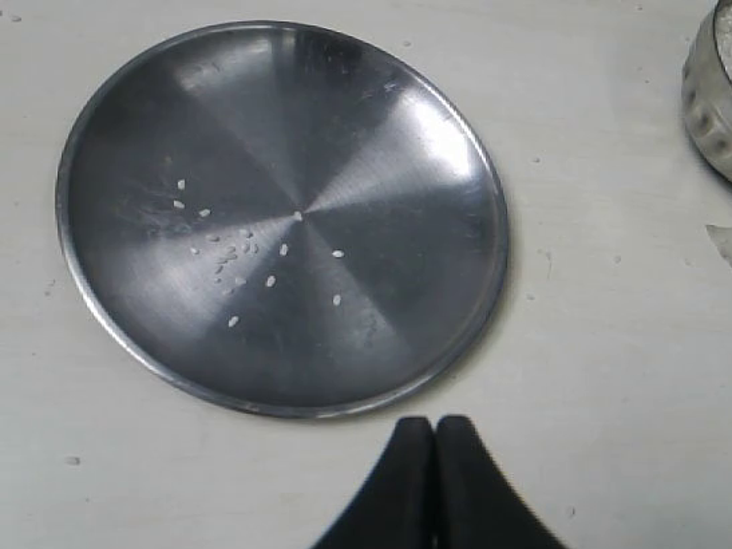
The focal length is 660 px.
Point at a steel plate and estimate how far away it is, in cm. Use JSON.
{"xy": [390, 161], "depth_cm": 33.2}
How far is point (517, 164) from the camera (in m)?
0.366
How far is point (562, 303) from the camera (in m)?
0.337
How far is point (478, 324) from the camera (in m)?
0.304
